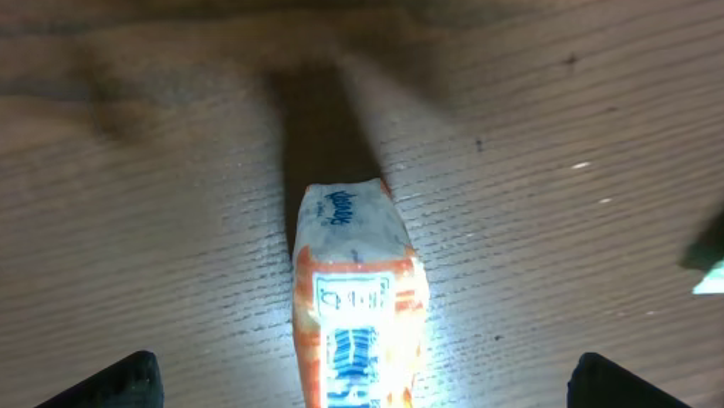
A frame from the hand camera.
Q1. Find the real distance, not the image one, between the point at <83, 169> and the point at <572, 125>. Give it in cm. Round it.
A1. The distance is about 15 centimetres.

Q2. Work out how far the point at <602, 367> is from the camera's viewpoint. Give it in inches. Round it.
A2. Its depth is about 3 inches.

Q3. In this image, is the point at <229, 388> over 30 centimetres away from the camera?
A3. no

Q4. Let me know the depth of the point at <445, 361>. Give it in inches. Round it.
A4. Maybe 7 inches.

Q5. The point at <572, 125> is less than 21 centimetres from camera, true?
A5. yes

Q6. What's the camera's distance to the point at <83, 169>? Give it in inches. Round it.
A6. Maybe 5 inches.

